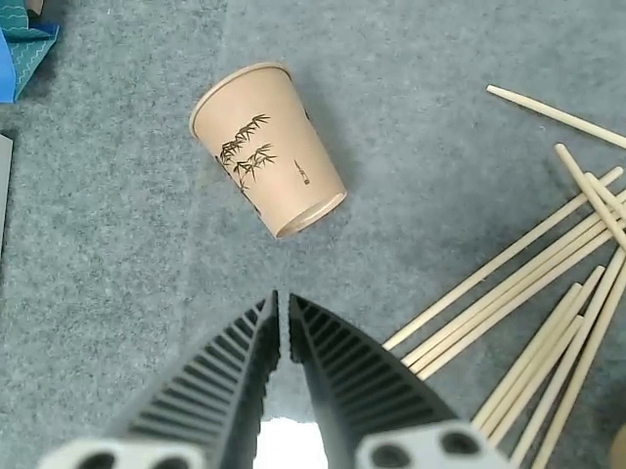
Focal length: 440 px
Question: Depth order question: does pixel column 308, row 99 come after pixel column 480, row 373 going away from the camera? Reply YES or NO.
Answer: YES

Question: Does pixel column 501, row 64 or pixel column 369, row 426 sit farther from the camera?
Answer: Pixel column 501, row 64

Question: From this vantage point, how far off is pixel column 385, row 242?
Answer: 291 millimetres

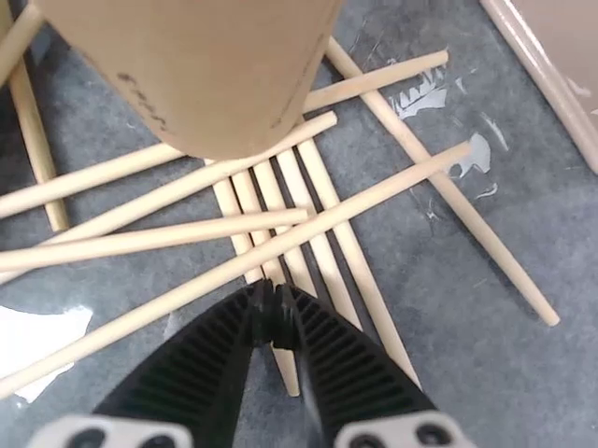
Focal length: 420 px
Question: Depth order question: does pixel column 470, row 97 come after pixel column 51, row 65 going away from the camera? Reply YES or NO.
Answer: YES

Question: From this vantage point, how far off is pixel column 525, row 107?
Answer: 156 millimetres

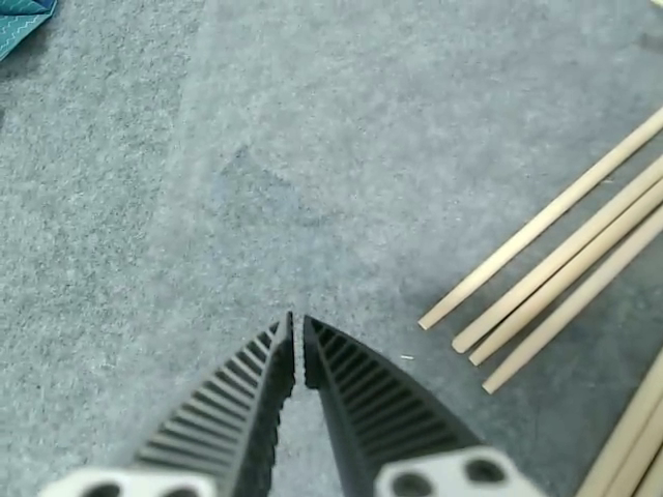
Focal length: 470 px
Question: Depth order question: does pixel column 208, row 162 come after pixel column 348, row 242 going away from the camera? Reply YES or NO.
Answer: YES

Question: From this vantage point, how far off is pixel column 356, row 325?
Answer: 186 millimetres

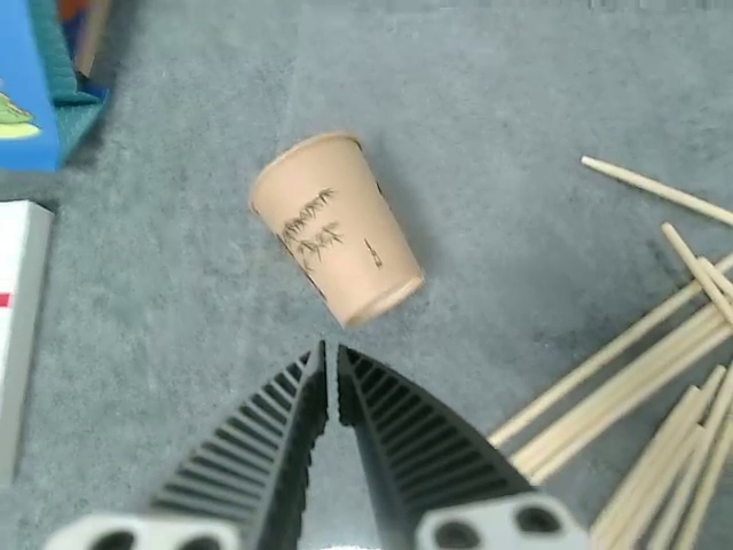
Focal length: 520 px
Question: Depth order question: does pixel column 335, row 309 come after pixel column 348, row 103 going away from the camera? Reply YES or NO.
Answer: NO

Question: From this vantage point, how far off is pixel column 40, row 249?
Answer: 360 millimetres

